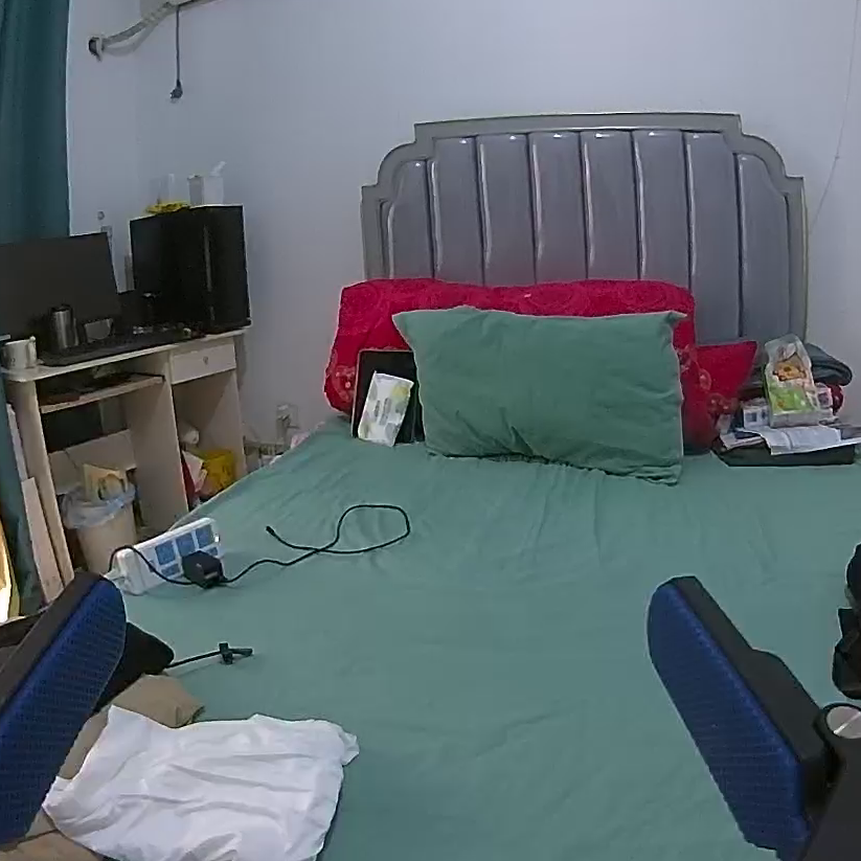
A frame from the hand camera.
Question: When resizing the outline of the green pillow at (575, 391) to match the white garment at (226, 807), would a scale factor below 1 be an error?
Answer: No.

Question: Is the statement that the white garment at (226, 807) outsizes the green pillow at (575, 391) in real life untrue?
Answer: Yes.

